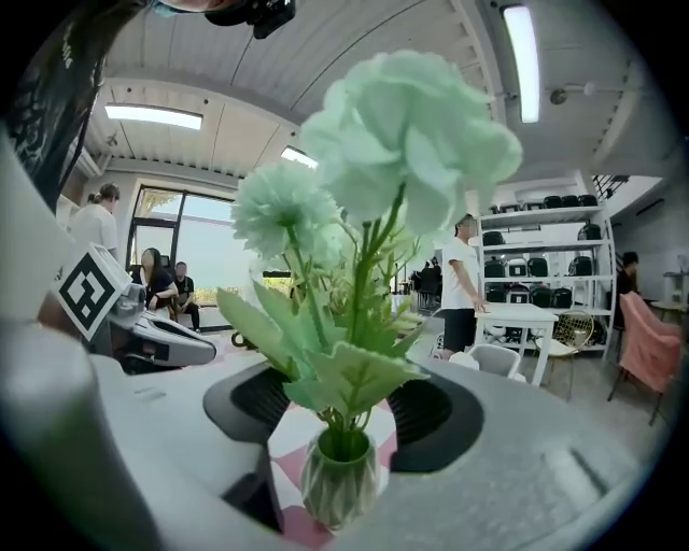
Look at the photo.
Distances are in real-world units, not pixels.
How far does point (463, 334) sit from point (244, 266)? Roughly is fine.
3.6 meters.
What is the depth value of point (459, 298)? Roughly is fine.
1.2 meters.
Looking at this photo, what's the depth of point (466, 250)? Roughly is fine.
1.2 meters.
